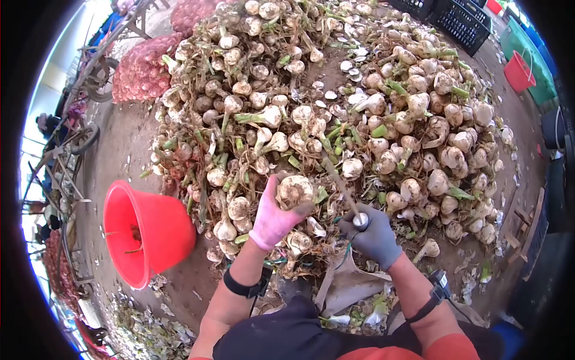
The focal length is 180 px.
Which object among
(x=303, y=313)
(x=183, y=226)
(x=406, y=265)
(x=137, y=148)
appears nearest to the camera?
(x=406, y=265)

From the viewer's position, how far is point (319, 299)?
1.326ft

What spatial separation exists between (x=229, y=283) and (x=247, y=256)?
6.1 centimetres

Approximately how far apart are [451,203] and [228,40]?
2.411ft

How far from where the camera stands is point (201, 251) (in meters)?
0.55

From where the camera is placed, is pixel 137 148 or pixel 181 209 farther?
pixel 137 148

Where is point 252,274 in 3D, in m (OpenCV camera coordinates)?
(-0.076, 0.162, 0.269)

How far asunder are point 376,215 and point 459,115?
1.106 feet

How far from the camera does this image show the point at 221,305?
0.24 m

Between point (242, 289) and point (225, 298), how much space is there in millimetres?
40

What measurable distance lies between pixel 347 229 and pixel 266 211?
0.474 feet

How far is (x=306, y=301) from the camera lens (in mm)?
369

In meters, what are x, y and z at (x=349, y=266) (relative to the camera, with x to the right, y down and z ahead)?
(0.122, 0.209, 0.386)

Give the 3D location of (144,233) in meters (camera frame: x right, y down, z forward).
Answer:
(-0.343, 0.123, 0.287)

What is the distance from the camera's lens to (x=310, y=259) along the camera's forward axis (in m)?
0.46

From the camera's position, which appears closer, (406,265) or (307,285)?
(406,265)

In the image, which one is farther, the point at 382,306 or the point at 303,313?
the point at 382,306

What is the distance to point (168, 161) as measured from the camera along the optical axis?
507 mm

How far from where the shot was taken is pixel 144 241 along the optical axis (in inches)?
11.05

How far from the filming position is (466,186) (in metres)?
0.36

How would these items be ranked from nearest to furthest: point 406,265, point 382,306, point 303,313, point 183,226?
point 406,265
point 303,313
point 382,306
point 183,226

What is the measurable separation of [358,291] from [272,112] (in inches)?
21.58

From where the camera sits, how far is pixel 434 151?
15.24 inches
